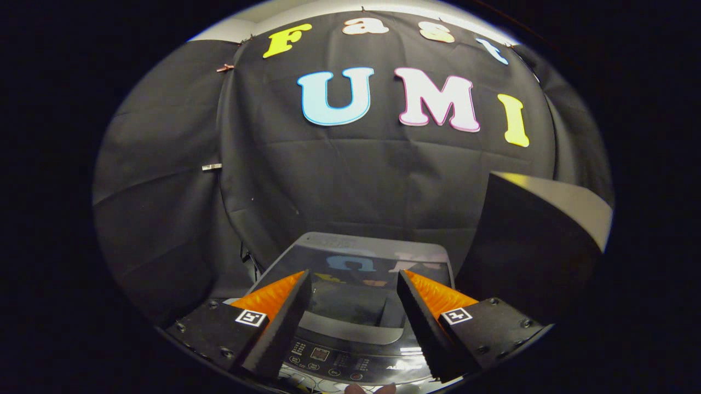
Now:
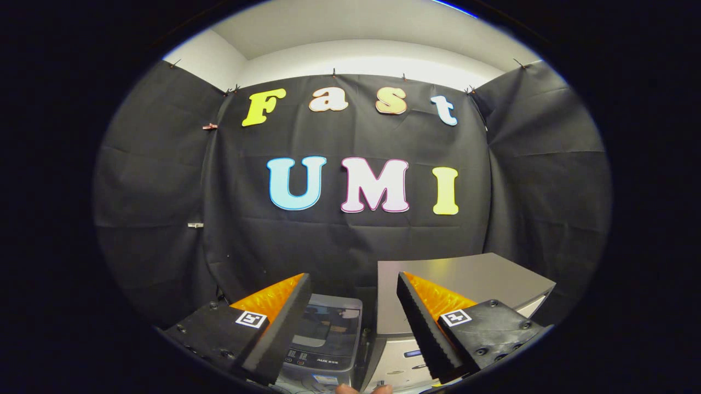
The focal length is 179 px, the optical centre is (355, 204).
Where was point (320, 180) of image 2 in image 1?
[368, 90]
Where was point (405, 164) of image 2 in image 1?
[469, 83]
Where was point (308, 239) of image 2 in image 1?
[356, 164]
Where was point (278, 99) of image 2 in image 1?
[303, 32]
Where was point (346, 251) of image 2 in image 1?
[406, 180]
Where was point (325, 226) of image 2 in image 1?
[378, 143]
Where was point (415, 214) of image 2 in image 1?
[487, 137]
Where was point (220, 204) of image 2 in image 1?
[241, 138]
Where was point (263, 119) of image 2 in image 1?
[289, 47]
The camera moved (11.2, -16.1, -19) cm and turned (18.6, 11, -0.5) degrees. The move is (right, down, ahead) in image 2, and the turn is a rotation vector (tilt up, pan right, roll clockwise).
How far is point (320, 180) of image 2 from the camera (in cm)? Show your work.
Same point in image 1: (368, 90)
Lens distortion: too large to triangulate
Depth by eye ~ 89.8 cm
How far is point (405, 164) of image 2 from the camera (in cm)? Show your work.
Same point in image 1: (469, 83)
Lens distortion: too large to triangulate
Depth by eye ~ 91.3 cm
